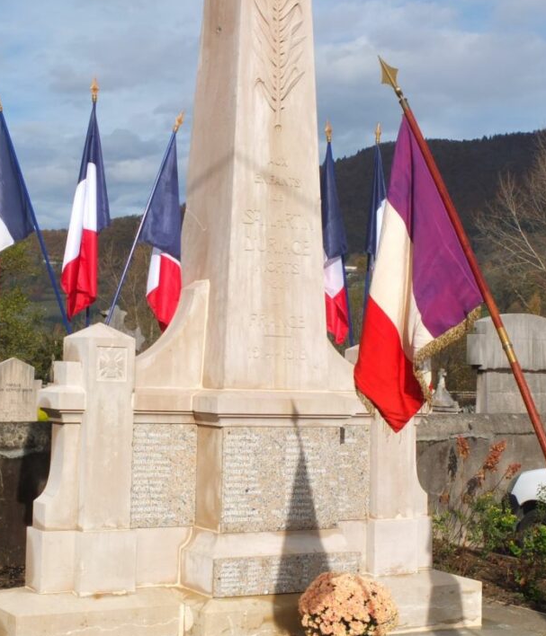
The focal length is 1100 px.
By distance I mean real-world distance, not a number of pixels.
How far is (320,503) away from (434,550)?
3094mm

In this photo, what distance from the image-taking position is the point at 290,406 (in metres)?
8.23

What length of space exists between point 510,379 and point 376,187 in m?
4.86

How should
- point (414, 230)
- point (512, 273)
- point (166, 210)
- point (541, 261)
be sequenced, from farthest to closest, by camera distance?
point (512, 273) > point (541, 261) > point (166, 210) > point (414, 230)

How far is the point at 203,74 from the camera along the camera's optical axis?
900 cm

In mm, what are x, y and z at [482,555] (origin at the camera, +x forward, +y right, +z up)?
(11376, 2170, -2463)

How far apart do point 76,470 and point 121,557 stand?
0.71 metres

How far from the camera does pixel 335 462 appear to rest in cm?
858

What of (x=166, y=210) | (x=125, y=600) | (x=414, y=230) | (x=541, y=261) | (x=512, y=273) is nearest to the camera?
(x=414, y=230)

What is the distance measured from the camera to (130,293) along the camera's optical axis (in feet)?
157

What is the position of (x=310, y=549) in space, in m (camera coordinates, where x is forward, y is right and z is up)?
(8.17, 0.28, -1.72)

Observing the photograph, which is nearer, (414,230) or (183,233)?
(414,230)

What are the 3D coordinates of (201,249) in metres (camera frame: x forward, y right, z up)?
(8.70, -0.57, 0.55)

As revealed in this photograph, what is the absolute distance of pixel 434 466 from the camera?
12.9m

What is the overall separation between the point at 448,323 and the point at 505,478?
6.52 meters

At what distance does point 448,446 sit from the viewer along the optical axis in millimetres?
12985

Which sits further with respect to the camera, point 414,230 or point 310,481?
point 310,481

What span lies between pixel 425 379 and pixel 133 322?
40.8 metres

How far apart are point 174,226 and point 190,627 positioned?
392cm

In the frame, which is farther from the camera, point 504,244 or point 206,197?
point 504,244

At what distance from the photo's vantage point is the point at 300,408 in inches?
326

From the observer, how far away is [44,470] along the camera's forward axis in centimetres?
1014

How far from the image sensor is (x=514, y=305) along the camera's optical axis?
238ft
